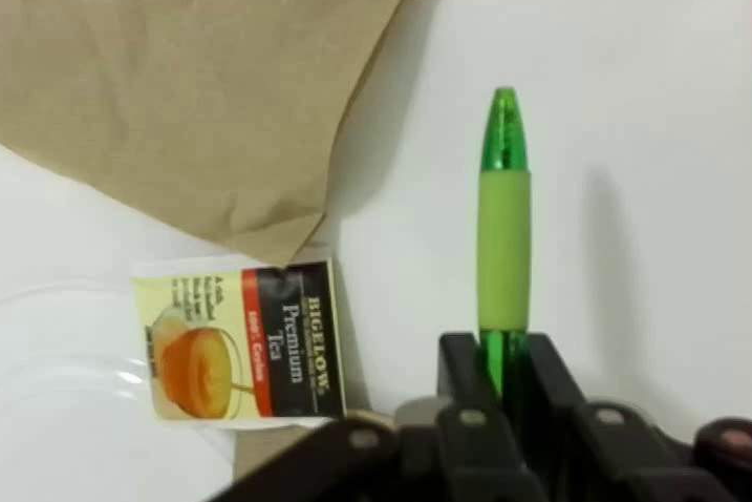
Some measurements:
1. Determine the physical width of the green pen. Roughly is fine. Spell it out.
One centimetre
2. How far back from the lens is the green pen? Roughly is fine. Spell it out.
Sixteen centimetres
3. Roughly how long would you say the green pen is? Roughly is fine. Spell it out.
Six centimetres
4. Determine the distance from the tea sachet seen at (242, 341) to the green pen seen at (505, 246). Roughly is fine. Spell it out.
Ten centimetres
